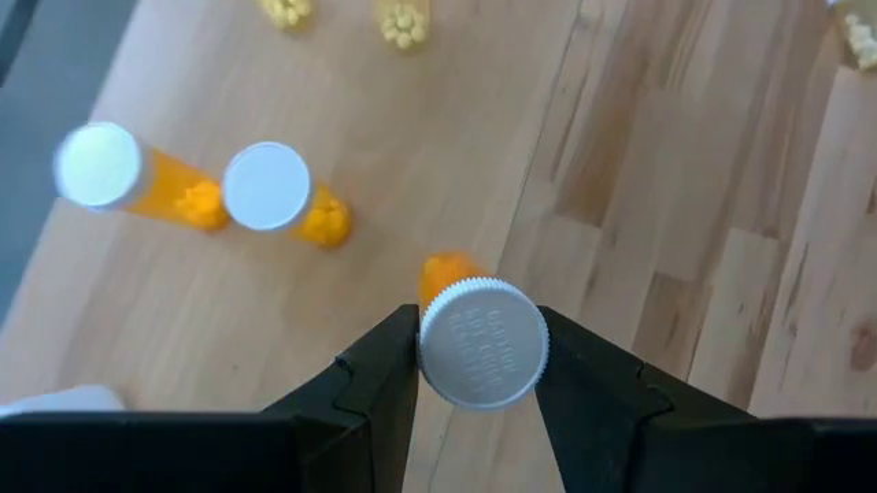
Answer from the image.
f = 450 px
Estimate depth: the white cap at column 266, row 182.
12.9cm.
What is the Euclidean distance between the bottle at column 117, row 175 and the white cap at column 266, row 182?
4.8cm.
To grasp the white cap at column 266, row 182, what opening width is needed?
2.7cm.
please estimate depth for the bottle at column 117, row 175
13.3cm.
